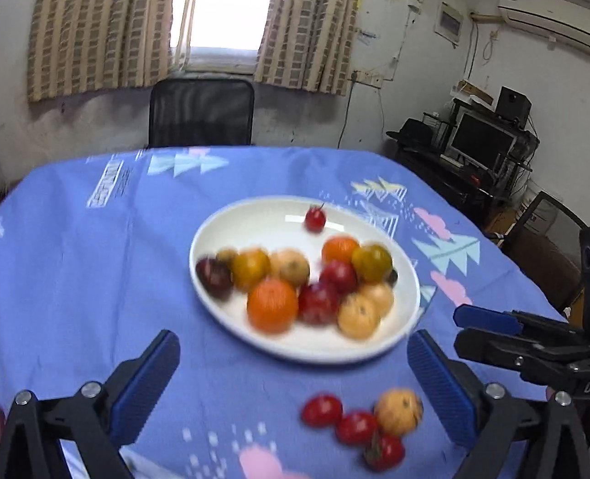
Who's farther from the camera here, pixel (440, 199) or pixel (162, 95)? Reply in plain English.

Of pixel (440, 199) and pixel (162, 95), the camera is farther from pixel (162, 95).

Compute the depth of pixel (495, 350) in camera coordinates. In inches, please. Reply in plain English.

The estimated depth of pixel (495, 350) from the camera is 4 inches.

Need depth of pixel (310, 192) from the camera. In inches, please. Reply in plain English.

The camera sees pixel (310, 192) at a depth of 20 inches.

